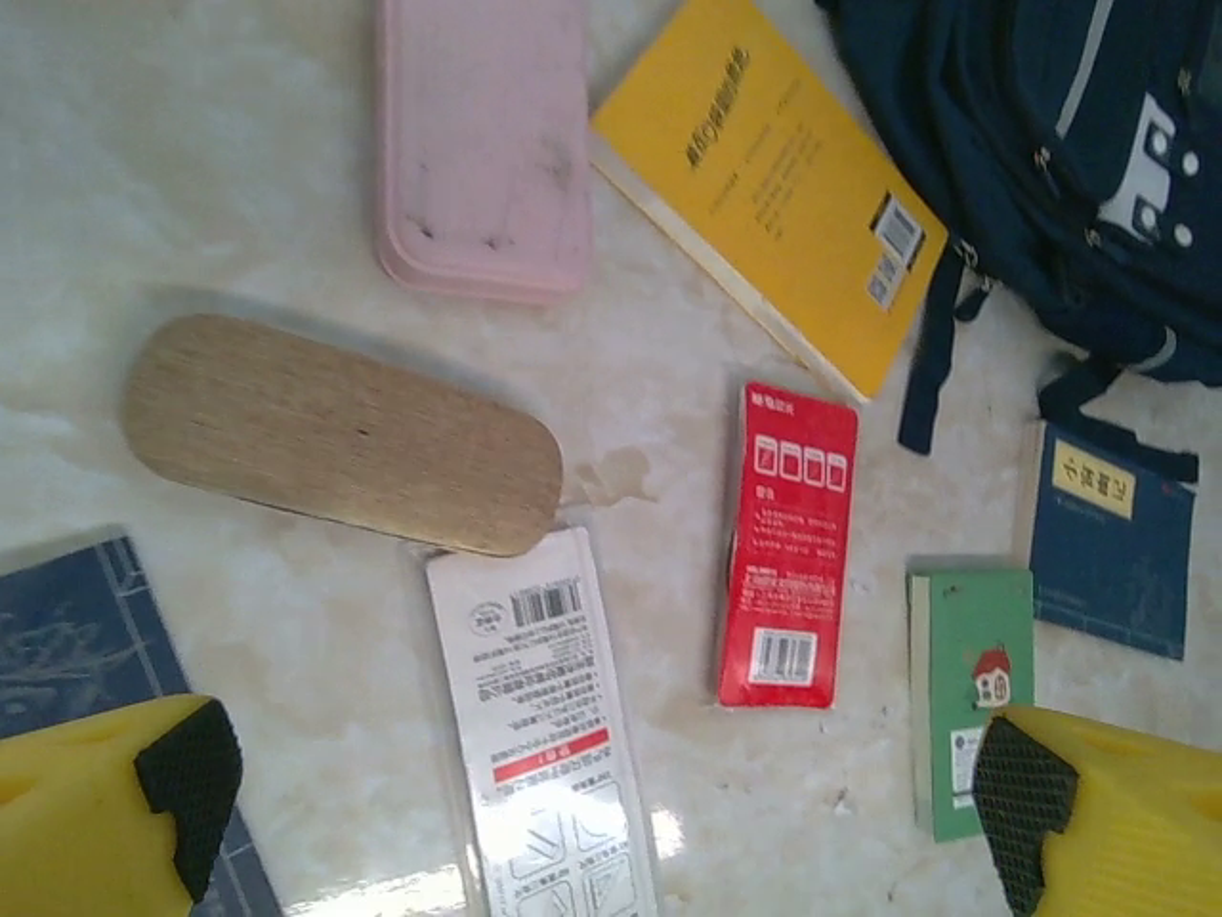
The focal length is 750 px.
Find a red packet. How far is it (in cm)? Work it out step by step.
Position in the image: (799, 438)
Edge pixels: (774, 706), (801, 395)
Apparent span = √((801 - 774)² + (706 - 395)²) = 312 px
Actual span ≈ 15.9 cm
Distance = focal length · actual span / apparent span = 750 · 15.9 / 312 = 38.2 cm
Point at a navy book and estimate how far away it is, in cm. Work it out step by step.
Position in the image: (1104, 526)
Edge pixels: (1097, 634), (1112, 455)
Apparent span = √((1112 - 1097)² + (634 - 455)²) = 180 px
Actual span ≈ 12.3 cm
Distance = focal length · actual span / apparent span = 750 · 12.3 / 180 = 51.2 cm
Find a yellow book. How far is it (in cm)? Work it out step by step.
Position in the image: (722, 134)
Edge pixels: (643, 55), (913, 314)
Apparent span = √((913 - 643)² + (314 - 55)²) = 374 px
Actual span ≈ 20.8 cm
Distance = focal length · actual span / apparent span = 750 · 20.8 / 374 = 41.7 cm
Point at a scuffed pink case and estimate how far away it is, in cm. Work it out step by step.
Position in the image: (482, 94)
Edge pixels: (380, 150), (585, 150)
Apparent span = 585 - 380 = 205 px
Actual span ≈ 8.9 cm
Distance = focal length · actual span / apparent span = 750 · 8.9 / 205 = 32.6 cm
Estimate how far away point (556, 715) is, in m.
0.321
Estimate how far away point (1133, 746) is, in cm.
7.8
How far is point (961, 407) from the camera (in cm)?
47.1
